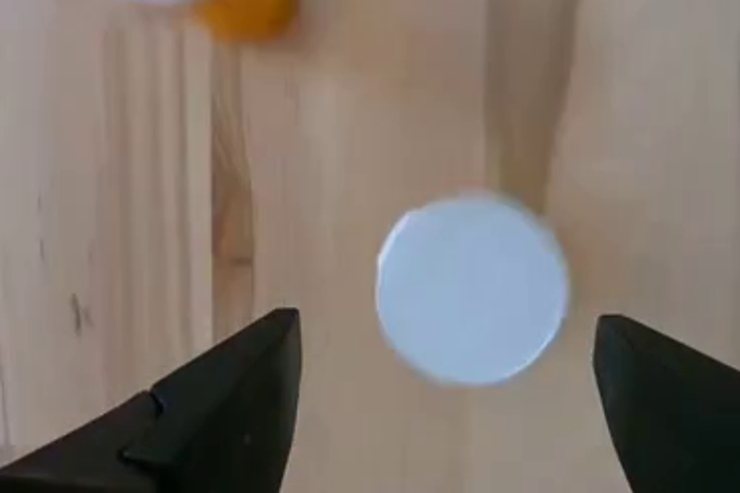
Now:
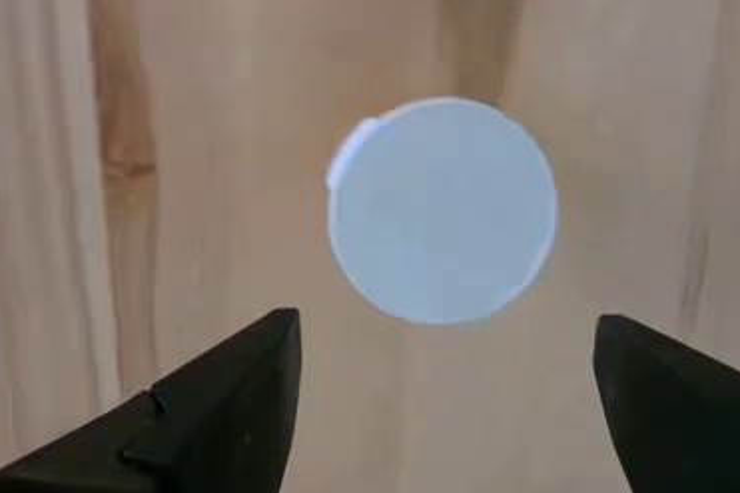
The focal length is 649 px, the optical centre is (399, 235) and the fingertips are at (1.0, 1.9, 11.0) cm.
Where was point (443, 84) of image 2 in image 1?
[491, 185]
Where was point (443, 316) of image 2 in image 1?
[475, 375]
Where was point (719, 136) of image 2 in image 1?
out of view
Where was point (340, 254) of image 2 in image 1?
[383, 318]
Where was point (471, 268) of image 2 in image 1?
[493, 332]
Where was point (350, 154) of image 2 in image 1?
[392, 240]
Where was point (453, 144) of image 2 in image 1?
[475, 229]
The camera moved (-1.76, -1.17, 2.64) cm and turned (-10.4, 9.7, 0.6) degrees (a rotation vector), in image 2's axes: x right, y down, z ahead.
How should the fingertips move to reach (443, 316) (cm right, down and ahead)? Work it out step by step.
In image 1: (475, 375)
Lens distortion: small
Without the rotation = (475, 375) rotated by (10.4, -9.7, -0.6) degrees = (365, 254)
Disparity in x = 365 - 443 = -78 px
Pixels from centre = 365 - 399 = -34 px
Depth = (focal length * move right - pixels from centre * move ahead) / disparity = (649 * (-1.76) - (-34) * 2.64) / (-78) = (-1142.24 - (-89.76)) / (-78) = -1052.48 / (-78) = 13.5 cm
Right of the camera = (x - centre x) * depth / focal length = (443 - 399) * 13.5 / 649 = 0.9 cm
Down from the camera = (y - centre y) * depth / focal length = (316 - 235) * 13.5 / 649 = 1.7 cm
Offset = (right, down, depth) - fingertips = (0.9, 1.7, 13.5) - (1.0, 1.9, 11.0) = (-0.1, -0.2, 2.5) cm
Is that point where the fingertips would close? no
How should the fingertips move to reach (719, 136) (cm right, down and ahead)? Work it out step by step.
In image 1: out of view, so can't triangulate
Depth by eye ~ 19.2 cm
Right of the camera = (x - centre x) * depth / focal length = (719 - 399) * 19.2 / 649 = 9.5 cm
Down from the camera = (y - centre y) * depth / focal length = (136 - 235) * 19.2 / 649 = -2.9 cm
Offset = (right, down, depth) - fingertips = (9.5, -2.9, 19.2) - (1.0, 1.9, 11.0) = (8.5, -4.8, 8.2) cm
Is that point where the fingertips would close? no
